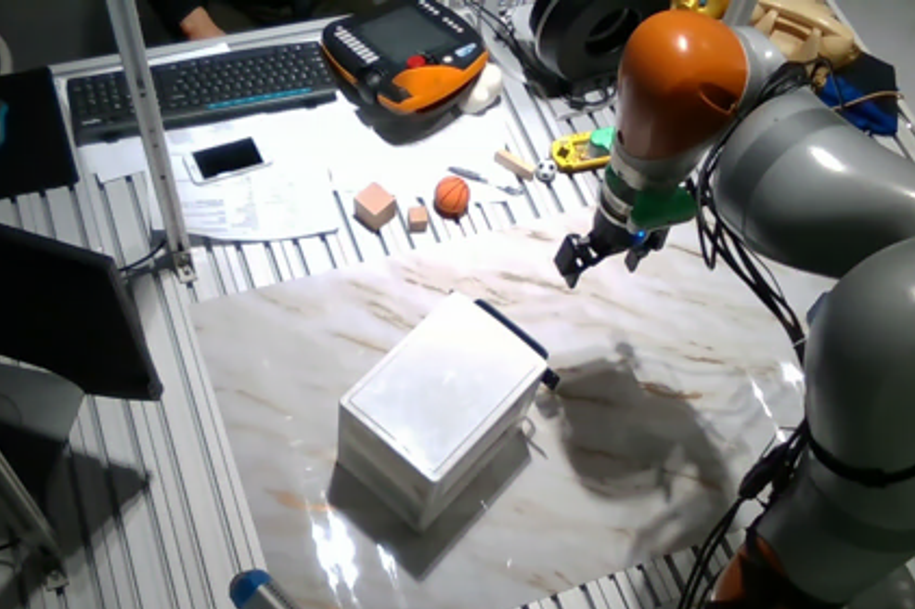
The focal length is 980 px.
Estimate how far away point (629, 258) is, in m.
1.34
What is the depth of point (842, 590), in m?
0.90
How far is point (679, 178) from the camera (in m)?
1.09
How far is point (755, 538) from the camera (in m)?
0.96
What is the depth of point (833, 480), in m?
0.85
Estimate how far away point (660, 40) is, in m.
0.96
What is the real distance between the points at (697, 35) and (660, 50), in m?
0.04
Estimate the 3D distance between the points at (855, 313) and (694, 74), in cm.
34.0
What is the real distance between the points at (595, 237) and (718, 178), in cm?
35.0
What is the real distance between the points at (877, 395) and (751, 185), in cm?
23.6
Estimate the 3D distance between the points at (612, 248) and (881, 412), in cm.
56.3
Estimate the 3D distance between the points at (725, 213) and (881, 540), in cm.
32.4
